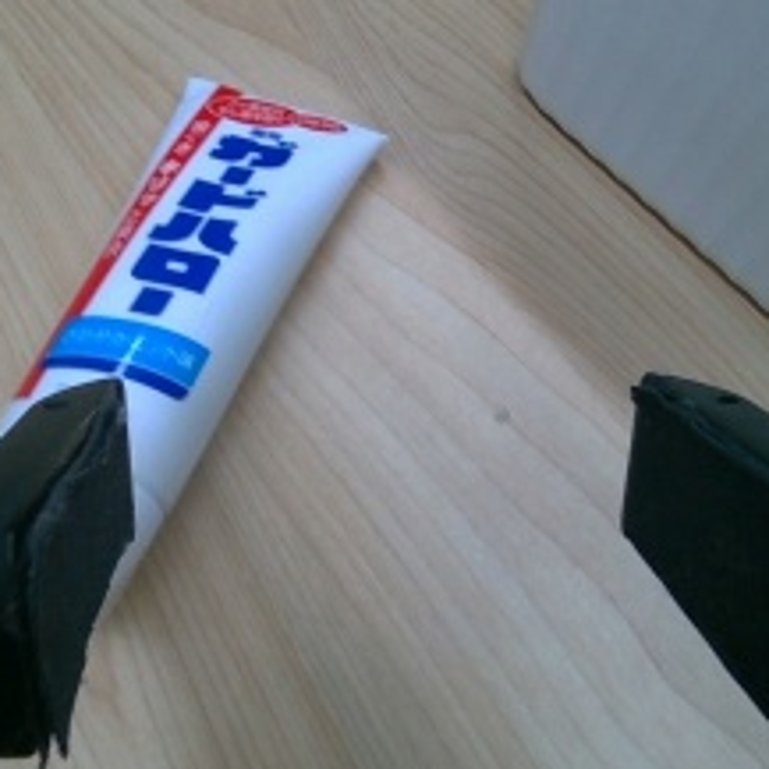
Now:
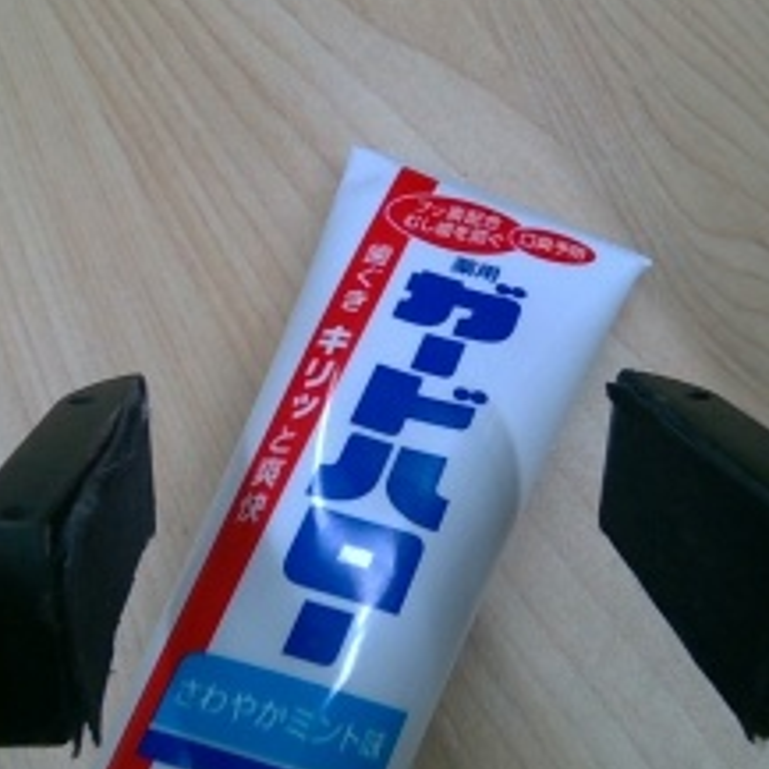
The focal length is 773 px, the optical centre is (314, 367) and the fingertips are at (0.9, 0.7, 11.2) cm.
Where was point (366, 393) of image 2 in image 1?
[188, 192]
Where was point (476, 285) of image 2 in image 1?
[265, 142]
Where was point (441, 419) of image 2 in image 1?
[236, 204]
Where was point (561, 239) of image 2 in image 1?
[325, 120]
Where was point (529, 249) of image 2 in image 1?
[302, 124]
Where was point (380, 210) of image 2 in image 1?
[204, 105]
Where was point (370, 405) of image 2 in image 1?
[190, 198]
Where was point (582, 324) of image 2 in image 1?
[337, 163]
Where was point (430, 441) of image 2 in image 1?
[228, 214]
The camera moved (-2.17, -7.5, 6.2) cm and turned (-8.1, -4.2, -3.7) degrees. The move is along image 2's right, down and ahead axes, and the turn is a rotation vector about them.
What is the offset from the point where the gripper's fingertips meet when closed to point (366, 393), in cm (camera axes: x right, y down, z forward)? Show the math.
In image 1: (188, 192)
Lens distortion: small
Without the rotation = (188, 192) rotated by (8.1, 4.2, 3.7) degrees = (257, 68)
Disparity in y = 68 - 393 = -325 px
Pixels from centre = 68 - 367 = -299 px
Depth = (focal length * move down - pixels from centre * move ahead) / disparity = (773 * (-7.5) - (-299) * 6.2) / (-325) = (-5797.5 - (-1853.8)) / (-325) = -3943.7 / (-325) = 12.1 cm
Right of the camera = (x - centre x) * depth / focal length = (366 - 314) * 12.1 / 773 = 0.8 cm
Down from the camera = (y - centre y) * depth / focal length = (393 - 367) * 12.1 / 773 = 0.4 cm
Offset = (right, down, depth) - fingertips = (0.8, 0.4, 12.1) - (0.9, 0.7, 11.2) = (-0.1, -0.3, 0.9) cm
Between the fingers? maybe
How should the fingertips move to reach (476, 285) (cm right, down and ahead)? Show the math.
In image 1: (265, 142)
Lens distortion: small
Without the rotation = (265, 142) rotated by (8.1, 4.2, 3.7) degrees = (340, 17)
Disparity in y = 17 - 285 = -268 px
Pixels from centre = 17 - 367 = -350 px
Depth = (focal length * move down - pixels from centre * move ahead) / disparity = (773 * (-7.5) - (-350) * 6.2) / (-268) = (-5797.5 - (-2170)) / (-268) = -3627.5 / (-268) = 13.5 cm
Right of the camera = (x - centre x) * depth / focal length = (476 - 314) * 13.5 / 773 = 2.8 cm
Down from the camera = (y - centre y) * depth / focal length = (285 - 367) * 13.5 / 773 = -1.4 cm
Offset = (right, down, depth) - fingertips = (2.8, -1.4, 13.5) - (0.9, 0.7, 11.2) = (1.9, -2.1, 2.3) cm
Between the fingers? no
